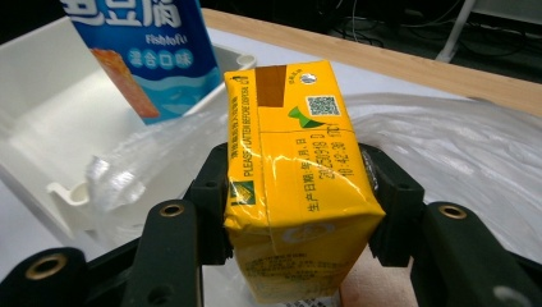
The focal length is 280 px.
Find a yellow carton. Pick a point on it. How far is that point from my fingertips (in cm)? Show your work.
Where the fingertips would meet: at (292, 169), depth: about 11.2 cm
Yellow carton: at (306, 214), depth: about 6.2 cm
Ahead = object depth - fingertip depth = 6.2 - 11.2 = -5.0 cm
Right of the fingertips: about -0.1 cm
Down from the fingertips: about 0.7 cm
Total distance = sqrt(ahead^2 + right^2 + down^2) = sqrt((-5.0)^2 + (-0.1)^2 + 0.7^2) = 5.0 cm
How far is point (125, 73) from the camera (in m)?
0.252
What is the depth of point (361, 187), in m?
0.065
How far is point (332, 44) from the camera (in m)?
0.449
